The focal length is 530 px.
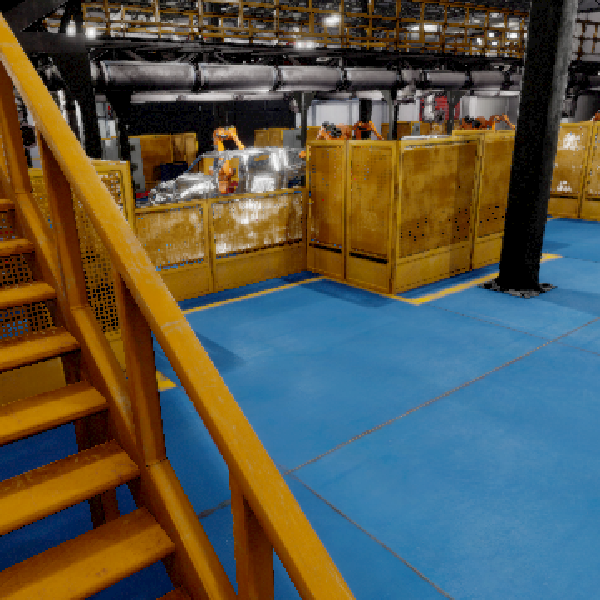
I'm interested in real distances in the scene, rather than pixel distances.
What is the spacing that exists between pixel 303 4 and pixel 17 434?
36369mm

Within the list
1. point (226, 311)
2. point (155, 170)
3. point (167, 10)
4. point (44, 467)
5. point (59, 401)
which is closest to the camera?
point (44, 467)

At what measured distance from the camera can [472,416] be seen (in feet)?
16.1

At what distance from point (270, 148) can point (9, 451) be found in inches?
506

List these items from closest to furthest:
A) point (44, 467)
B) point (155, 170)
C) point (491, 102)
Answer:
point (44, 467)
point (155, 170)
point (491, 102)

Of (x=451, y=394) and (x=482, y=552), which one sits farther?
(x=451, y=394)

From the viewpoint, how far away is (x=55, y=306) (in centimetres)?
277

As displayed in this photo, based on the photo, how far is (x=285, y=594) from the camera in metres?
3.03

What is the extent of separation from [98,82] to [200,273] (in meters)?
4.22

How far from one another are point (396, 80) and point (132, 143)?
10.1 m

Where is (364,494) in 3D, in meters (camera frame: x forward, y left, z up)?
(3.88, -0.46, -1.43)

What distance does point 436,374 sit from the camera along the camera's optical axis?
571 centimetres

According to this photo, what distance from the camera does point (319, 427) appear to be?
4.73 metres

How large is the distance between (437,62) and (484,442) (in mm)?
14122

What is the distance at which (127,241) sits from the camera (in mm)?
1901

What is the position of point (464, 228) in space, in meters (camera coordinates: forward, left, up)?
(9.44, -2.80, 1.21)

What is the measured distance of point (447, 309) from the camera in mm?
7627

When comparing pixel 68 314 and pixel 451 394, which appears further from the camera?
pixel 451 394

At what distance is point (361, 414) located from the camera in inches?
195

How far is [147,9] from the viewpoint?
14.1 metres

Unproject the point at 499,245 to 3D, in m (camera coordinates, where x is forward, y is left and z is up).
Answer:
(9.98, -3.58, 0.97)

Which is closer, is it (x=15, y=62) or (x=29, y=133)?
(x=15, y=62)

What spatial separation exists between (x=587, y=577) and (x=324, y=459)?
1.88 m
